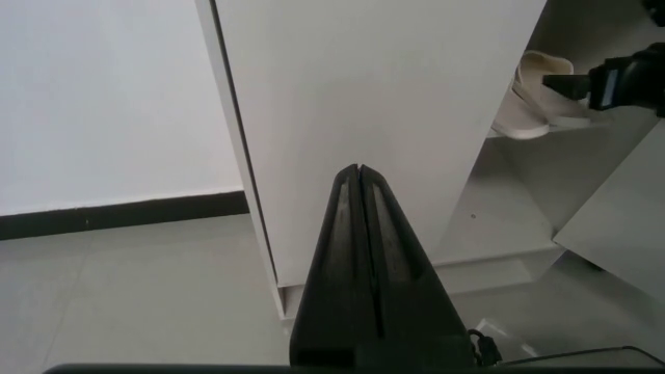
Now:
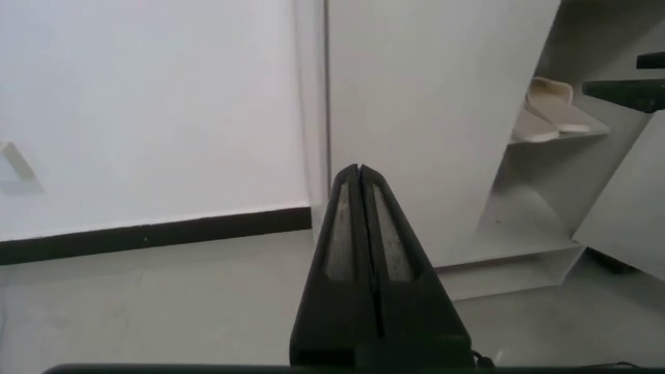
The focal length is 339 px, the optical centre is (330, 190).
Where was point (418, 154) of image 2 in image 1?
[357, 157]
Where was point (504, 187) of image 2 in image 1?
[484, 175]
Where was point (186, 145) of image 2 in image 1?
[110, 122]
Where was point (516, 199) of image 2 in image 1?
[498, 191]
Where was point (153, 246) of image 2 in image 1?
[93, 229]
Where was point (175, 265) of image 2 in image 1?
[116, 251]
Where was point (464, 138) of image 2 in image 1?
[419, 139]
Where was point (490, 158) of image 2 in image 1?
[454, 161]
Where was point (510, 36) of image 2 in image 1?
[479, 5]
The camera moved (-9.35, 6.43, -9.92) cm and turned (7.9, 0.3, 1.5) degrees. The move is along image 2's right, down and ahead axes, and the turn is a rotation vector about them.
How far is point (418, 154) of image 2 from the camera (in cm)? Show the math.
Same point in image 1: (357, 157)
Lens distortion: small
With the camera's turn undone = (357, 157) rotated by (-7.9, -0.3, -1.5) degrees = (355, 203)
Parallax in x = 355 - 418 = -63 px
Pixels from centre = 355 - 330 = 25 px
Depth = (focal length · move right - pixels from centre · move ahead) / parallax = (339 · (-9.35) - 25 · (-9.92)) / (-63) = (-3169.65 - (-248)) / (-63) = -2921.65 / (-63) = 46.4 cm
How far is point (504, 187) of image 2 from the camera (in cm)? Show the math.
Same point in image 1: (484, 175)
Lens distortion: small
With the camera's turn undone = (484, 175) rotated by (-7.9, -0.3, -1.5) degrees = (482, 218)
Parallax in y = 218 - 187 = 31 px
Pixels from centre = 218 - 190 = 28 px
Depth = (focal length · move down - pixels from centre · move ahead) / parallax = (339 · 6.43 - 28 · (-9.92)) / 31 = (2179.77 - (-277.76)) / 31 = 2457.53 / 31 = 79.3 cm
